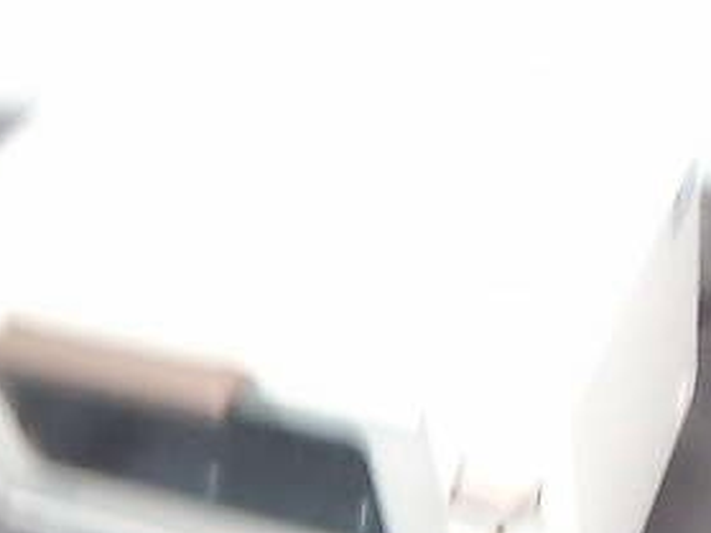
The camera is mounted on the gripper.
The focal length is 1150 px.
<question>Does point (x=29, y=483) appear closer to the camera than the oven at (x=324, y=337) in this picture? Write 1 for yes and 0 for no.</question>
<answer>0</answer>
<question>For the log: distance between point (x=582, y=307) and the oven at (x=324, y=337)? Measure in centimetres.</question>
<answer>about 10.8 centimetres</answer>
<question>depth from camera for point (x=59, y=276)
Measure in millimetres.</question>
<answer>about 552 millimetres</answer>
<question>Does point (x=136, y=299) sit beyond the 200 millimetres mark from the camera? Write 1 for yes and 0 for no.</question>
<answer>1</answer>
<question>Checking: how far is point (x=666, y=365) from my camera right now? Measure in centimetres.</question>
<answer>about 56.8 centimetres</answer>
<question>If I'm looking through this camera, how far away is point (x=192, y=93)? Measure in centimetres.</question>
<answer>about 68.0 centimetres</answer>
